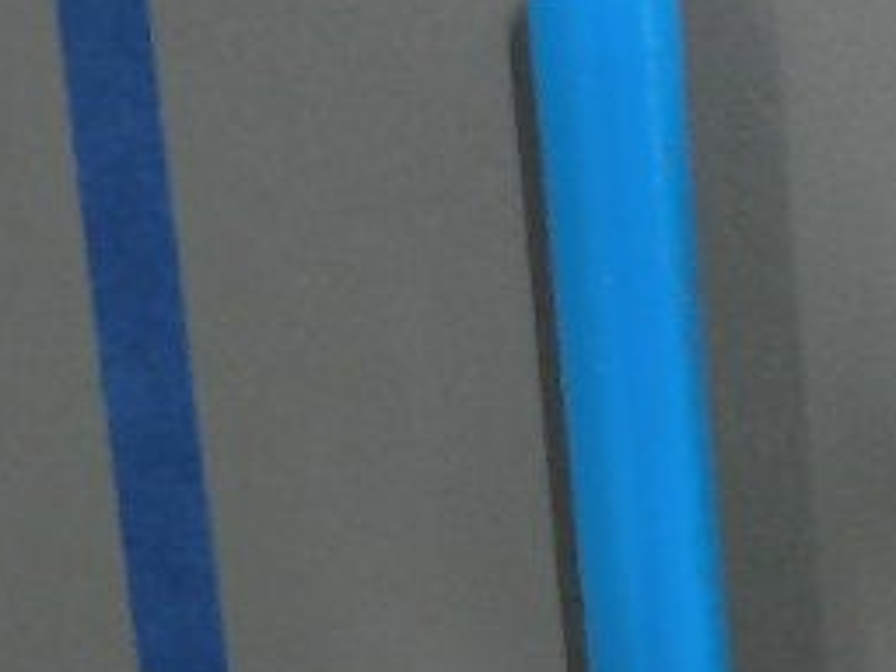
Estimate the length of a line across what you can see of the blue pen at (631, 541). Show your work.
Physical size ≈ 1.4 cm
Endpoints: (578, 546), (714, 535)
Size in pixels = √((714 − 578)² + (546 − 535)²) = 136 px
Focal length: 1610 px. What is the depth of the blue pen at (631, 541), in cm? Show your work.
Distance from the camera = focal length × physical size / size in pixels = 1610 × 1.4 / 136 = 16.6 cm
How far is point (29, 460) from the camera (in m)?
0.18
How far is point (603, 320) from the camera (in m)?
0.17
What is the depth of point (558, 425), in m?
0.18
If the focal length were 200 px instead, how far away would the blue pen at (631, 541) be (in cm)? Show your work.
Distance from the camera = focal length × physical size / size in pixels = 200 × 1.4 / 136 = 2.1 cm
